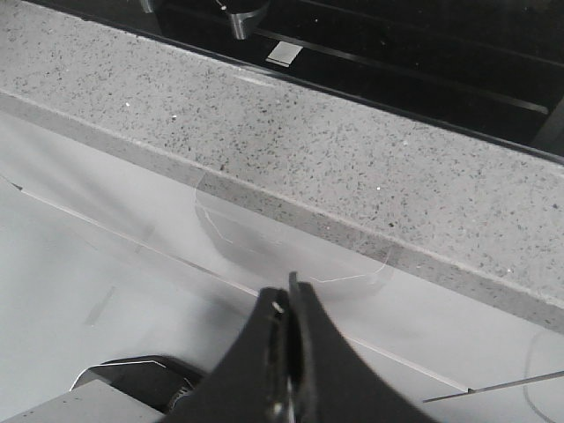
The surface at (555, 77) is at a depth of 28.7 centimetres.
The extra depth of the surface at (198, 347) over the surface at (374, 149) is 71.2 centimetres.
The depth at the surface at (30, 315) is 106.5 centimetres.
The surface at (428, 15) sits 32.2 centimetres from the camera.
Straight-line distance, the surface at (555, 77) to the surface at (198, 347): 89.6 centimetres.
The distance between the camera and the surface at (539, 32) comes out to 30.6 centimetres.
